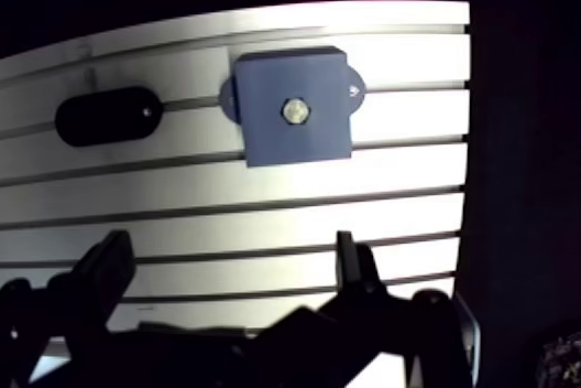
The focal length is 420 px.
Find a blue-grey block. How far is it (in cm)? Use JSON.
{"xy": [278, 76], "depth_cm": 26.9}
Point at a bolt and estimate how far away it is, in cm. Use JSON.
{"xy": [297, 110], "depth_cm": 27.7}
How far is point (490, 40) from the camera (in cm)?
124.3
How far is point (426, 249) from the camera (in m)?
0.412
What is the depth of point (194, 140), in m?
0.354
